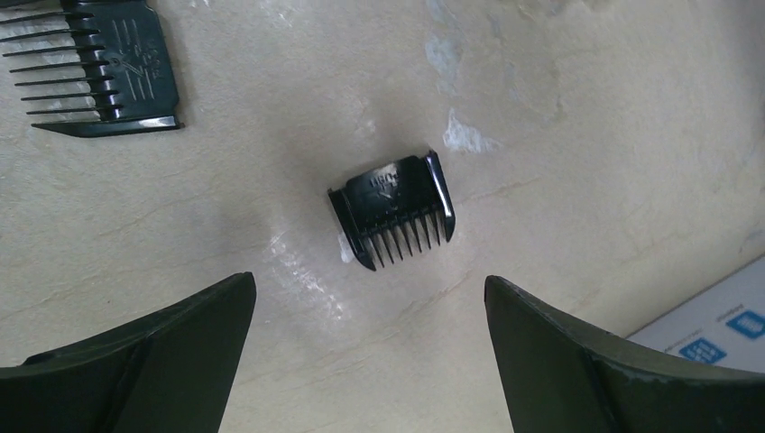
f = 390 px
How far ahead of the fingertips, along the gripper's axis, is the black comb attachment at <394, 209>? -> ~0.035 m.
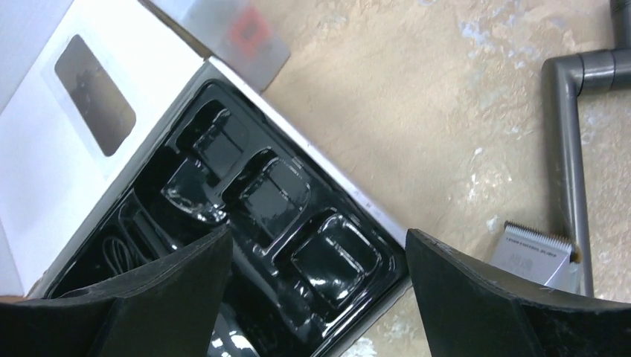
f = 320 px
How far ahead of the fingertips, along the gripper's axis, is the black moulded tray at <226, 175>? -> ~0.084 m.
